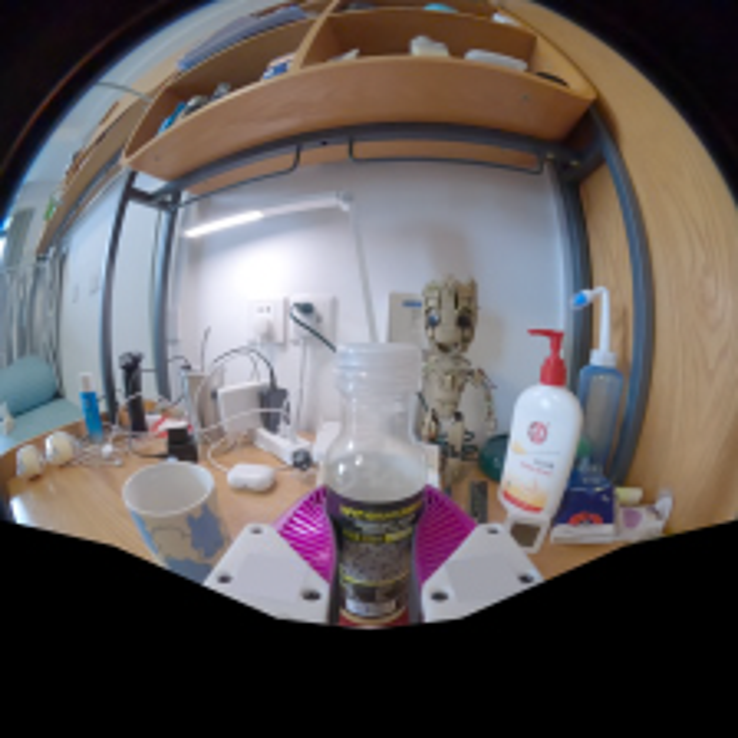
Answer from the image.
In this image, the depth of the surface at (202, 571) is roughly 0.14 metres.
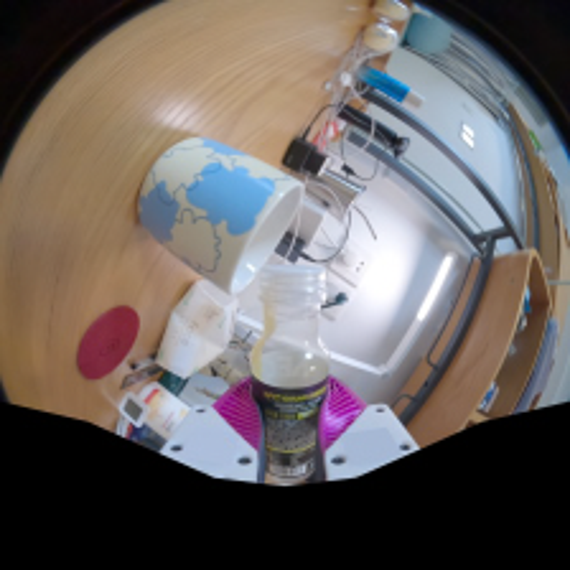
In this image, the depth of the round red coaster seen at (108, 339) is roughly 0.14 metres.
